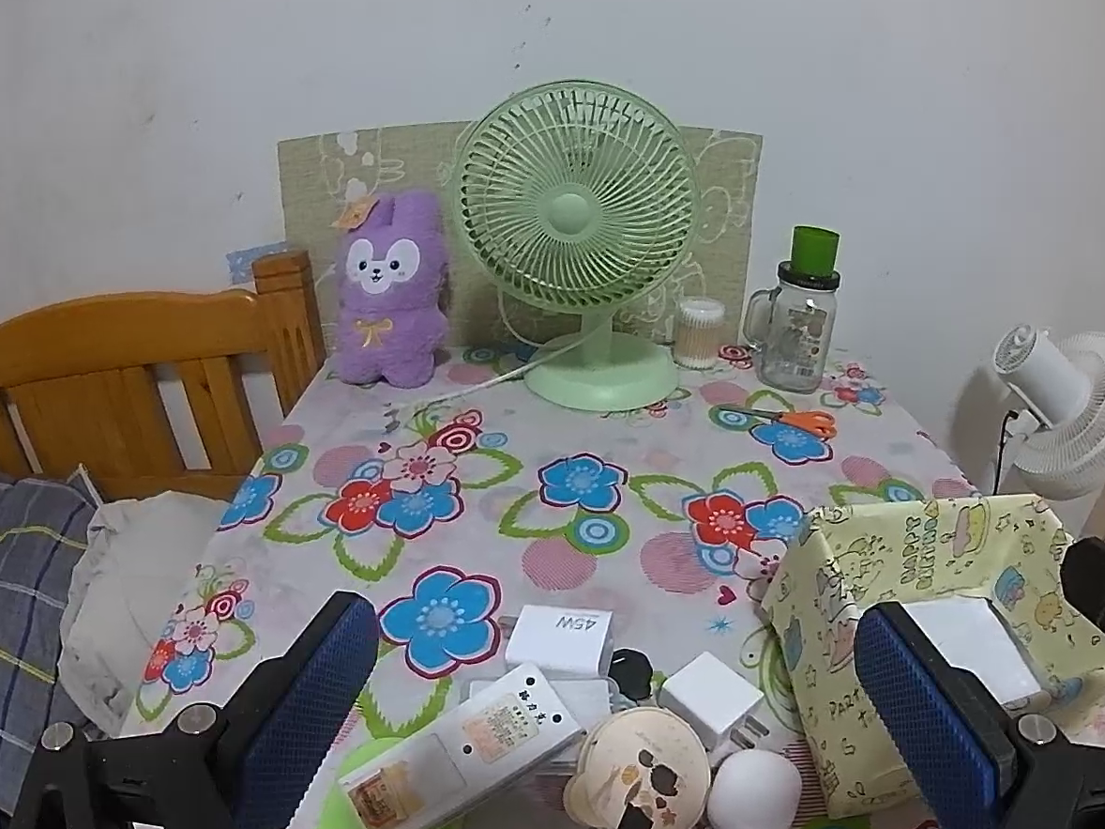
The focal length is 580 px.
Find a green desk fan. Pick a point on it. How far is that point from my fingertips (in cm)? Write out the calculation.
Where the fingertips would meet: at (611, 583), depth ≈ 13.1 cm
Green desk fan: at (576, 266), depth ≈ 48.0 cm
Forward = object depth − fingertip depth = 48.0 − 13.1 = 34.9 cm
Right of the fingertips ≈ -3.1 cm
Down from the fingertips ≈ -17.7 cm
Straight-line distance = √(forward² + right² + down²) = √(34.9² + (-3.1)² + (-17.7)²) = 39.3 cm
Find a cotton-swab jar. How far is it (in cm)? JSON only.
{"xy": [701, 333], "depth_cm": 66.8}
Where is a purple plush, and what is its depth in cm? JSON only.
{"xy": [391, 289], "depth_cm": 57.5}
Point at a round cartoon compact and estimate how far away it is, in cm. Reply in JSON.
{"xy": [640, 782], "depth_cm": 23.8}
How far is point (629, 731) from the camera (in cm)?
25.2
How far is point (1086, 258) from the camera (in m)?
0.747
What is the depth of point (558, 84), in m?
0.402
